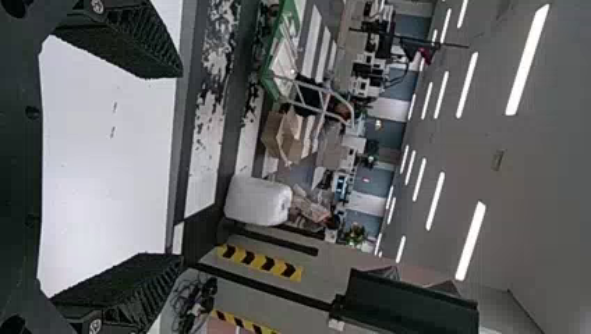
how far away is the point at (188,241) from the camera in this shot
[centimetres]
221.9 cm
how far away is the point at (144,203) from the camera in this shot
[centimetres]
55.1 cm
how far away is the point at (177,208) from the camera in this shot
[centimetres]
198.6 cm
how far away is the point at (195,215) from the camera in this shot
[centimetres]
222.9 cm
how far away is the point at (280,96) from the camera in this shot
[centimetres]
291.8 cm
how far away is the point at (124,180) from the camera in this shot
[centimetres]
49.5 cm
